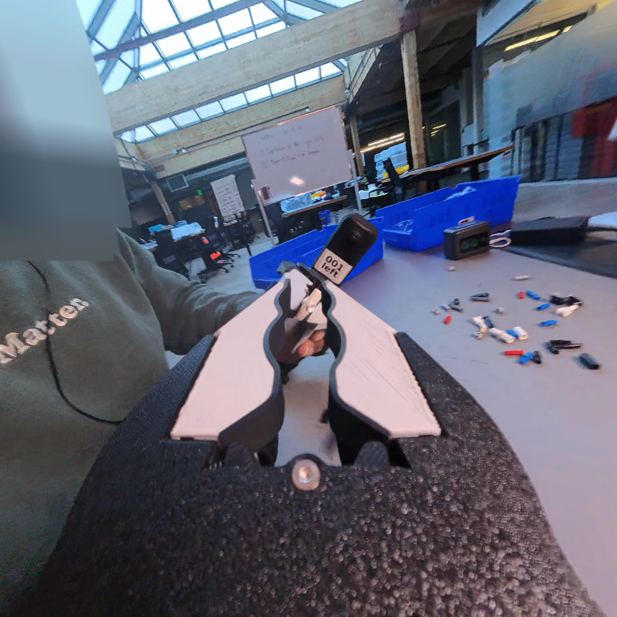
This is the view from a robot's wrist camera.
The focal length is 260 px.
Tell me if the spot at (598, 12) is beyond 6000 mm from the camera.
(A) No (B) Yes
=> (A) No
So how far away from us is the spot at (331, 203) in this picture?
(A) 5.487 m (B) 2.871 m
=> (B) 2.871 m
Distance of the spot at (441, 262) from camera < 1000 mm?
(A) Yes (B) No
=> (A) Yes
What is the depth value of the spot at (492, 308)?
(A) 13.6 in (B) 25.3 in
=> (A) 13.6 in
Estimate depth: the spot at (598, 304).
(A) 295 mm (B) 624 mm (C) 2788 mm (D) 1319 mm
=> (A) 295 mm
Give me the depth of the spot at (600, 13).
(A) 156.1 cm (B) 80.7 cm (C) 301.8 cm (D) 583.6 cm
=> (C) 301.8 cm
